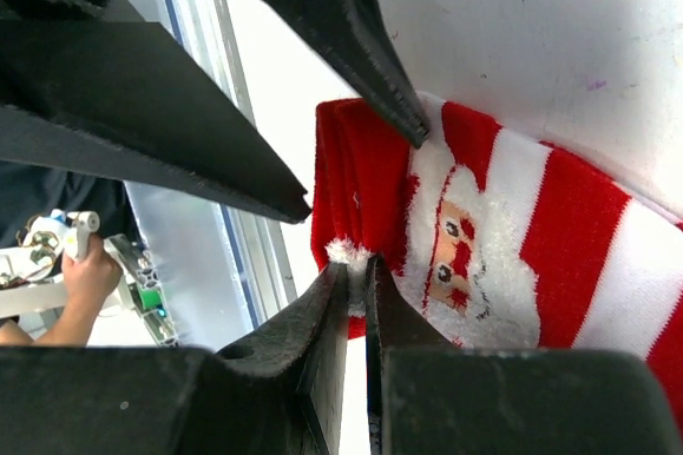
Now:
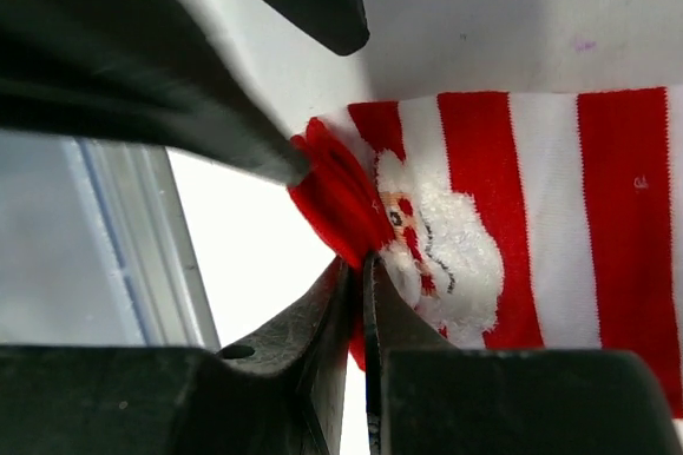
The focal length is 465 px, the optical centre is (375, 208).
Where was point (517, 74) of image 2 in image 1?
[534, 115]
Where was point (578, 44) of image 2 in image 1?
[590, 82]
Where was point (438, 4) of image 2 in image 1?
[461, 45]
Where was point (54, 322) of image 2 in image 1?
[201, 312]
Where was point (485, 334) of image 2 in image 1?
hidden
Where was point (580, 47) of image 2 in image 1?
[592, 86]
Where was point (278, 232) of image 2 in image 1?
hidden
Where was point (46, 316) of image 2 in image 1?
[195, 306]
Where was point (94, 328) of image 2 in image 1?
[225, 321]
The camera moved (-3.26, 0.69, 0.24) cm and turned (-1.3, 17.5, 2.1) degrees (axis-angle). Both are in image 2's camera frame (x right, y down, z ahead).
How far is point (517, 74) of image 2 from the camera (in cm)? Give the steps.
Match in image 1: (534, 115)
Lens distortion: small
With the camera's turn undone = (534, 115) rotated by (1.3, -17.5, -2.1) degrees = (383, 106)
Disparity in x = 383 - 517 = -134 px
Pixels from centre = 383 - 375 = 8 px
Depth = (focal length · move right - pixels from centre · move ahead) / disparity = (465 · (-3.26) - 8 · 0.24) / (-134) = (-1515.9 - 1.92) / (-134) = -1517.82 / (-134) = 11.3 cm
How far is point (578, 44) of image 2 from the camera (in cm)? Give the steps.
Match in image 1: (590, 82)
Lens distortion: small
With the camera's turn undone = (590, 82) rotated by (1.3, -17.5, -2.1) degrees = (431, 77)
Disparity in x = 431 - 578 = -147 px
Pixels from centre = 431 - 375 = 56 px
Depth = (focal length · move right - pixels from centre · move ahead) / disparity = (465 · (-3.26) - 56 · 0.24) / (-147) = (-1515.9 - 13.44) / (-147) = -1529.34 / (-147) = 10.4 cm
